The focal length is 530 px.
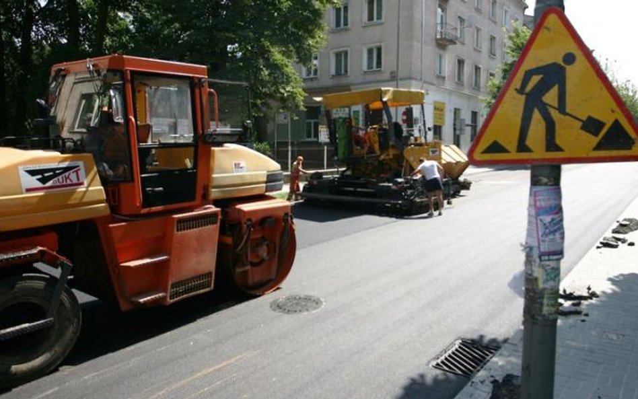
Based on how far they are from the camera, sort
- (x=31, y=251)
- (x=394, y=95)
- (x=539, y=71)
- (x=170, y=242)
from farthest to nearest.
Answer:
(x=394, y=95) > (x=170, y=242) > (x=31, y=251) > (x=539, y=71)

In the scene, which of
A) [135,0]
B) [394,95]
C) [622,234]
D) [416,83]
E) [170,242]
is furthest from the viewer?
[416,83]

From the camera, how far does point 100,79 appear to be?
5160mm

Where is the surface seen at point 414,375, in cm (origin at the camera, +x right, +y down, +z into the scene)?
(79, 146, 441)

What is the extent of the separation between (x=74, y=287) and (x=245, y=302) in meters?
1.90

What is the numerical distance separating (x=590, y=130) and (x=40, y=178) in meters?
4.07

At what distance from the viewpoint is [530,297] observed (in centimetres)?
277

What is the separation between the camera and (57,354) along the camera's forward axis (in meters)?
4.52

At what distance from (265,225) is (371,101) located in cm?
827

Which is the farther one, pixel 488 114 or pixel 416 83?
pixel 416 83

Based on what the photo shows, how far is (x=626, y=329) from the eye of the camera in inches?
201

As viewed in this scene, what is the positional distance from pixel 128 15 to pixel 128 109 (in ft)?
66.1

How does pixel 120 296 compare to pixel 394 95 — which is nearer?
pixel 120 296

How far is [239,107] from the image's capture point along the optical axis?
644 cm

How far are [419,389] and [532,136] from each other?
7.82ft

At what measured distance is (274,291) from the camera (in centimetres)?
677

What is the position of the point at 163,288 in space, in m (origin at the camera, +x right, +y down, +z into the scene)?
(-1.57, 0.90, 5.37)

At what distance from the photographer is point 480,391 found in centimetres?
397

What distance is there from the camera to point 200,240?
5.69 metres

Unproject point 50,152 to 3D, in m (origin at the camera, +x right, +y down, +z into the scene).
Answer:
(-2.39, -0.42, 4.71)

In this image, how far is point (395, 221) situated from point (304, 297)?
20.7 ft

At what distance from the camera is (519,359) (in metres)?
4.50
